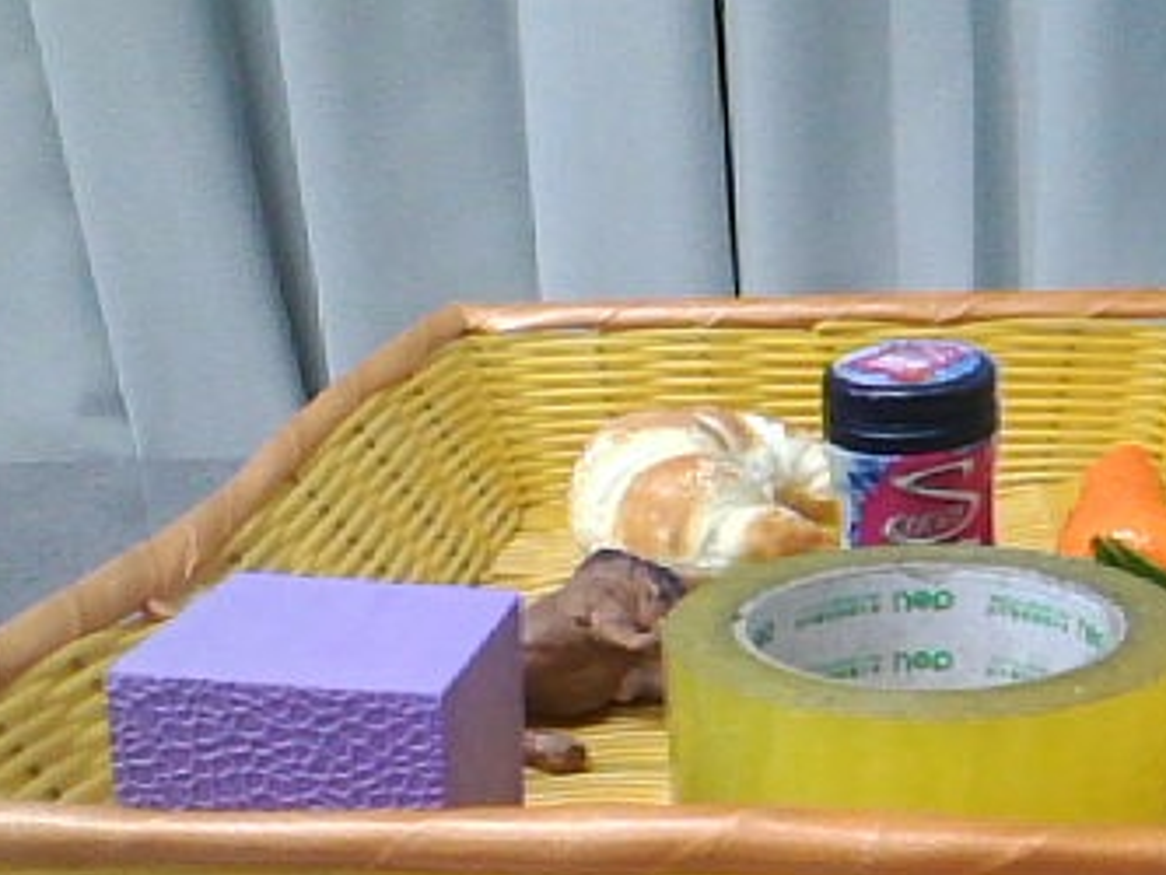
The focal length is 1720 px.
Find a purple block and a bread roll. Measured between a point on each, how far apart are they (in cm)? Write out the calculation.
Purple block: at (285, 691), depth ≈ 30.6 cm
Bread roll: at (684, 488), depth ≈ 50.1 cm
Offset in the image plane ≈ 7.9 cm
Depth offset = 50.1 - 30.6 = 19.5 cm
Straight-line distance = √(offset in the image plane² + depth offset²) = √(7.9² + 19.5²) = 21.0 cm
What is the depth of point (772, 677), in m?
0.329
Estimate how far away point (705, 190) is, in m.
0.737
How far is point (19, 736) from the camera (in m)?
0.338
